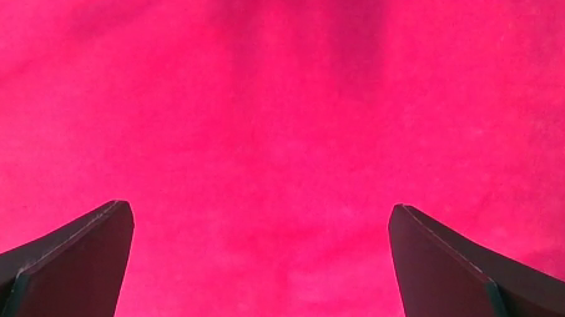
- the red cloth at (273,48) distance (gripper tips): 10.3 centimeters
